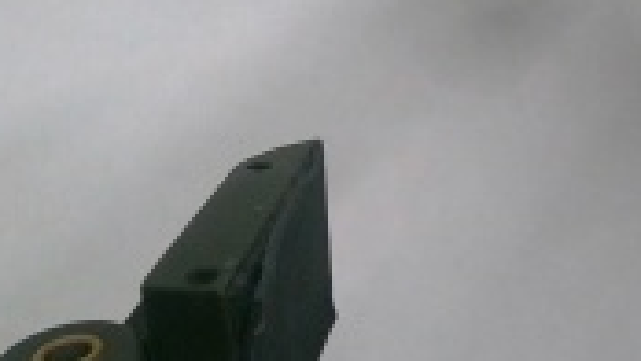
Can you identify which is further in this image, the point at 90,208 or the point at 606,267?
the point at 606,267

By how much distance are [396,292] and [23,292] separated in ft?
0.246

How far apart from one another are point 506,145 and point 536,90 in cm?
2.4

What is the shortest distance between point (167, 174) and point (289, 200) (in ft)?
0.300

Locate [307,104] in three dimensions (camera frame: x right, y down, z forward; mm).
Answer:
(-2, -18, 196)

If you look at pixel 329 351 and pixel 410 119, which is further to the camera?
pixel 410 119

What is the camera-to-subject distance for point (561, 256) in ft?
0.664

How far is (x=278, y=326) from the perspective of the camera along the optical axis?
3.33 inches

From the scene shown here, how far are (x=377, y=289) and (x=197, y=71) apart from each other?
0.210ft

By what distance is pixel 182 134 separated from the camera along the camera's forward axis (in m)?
0.182

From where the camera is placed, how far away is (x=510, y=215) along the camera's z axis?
0.202 m

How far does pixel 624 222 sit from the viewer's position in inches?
8.44

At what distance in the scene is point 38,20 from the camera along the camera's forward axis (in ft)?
0.599

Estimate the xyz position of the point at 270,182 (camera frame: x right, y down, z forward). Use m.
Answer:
(-0.005, 0.000, 0.094)

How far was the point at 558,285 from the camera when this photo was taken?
0.198 m

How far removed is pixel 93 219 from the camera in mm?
169

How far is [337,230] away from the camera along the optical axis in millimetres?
185

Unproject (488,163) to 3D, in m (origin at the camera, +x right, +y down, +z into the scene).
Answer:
(0.044, -0.004, 0.207)

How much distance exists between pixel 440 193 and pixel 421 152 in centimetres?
1.1

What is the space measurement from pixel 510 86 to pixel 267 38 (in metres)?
0.069
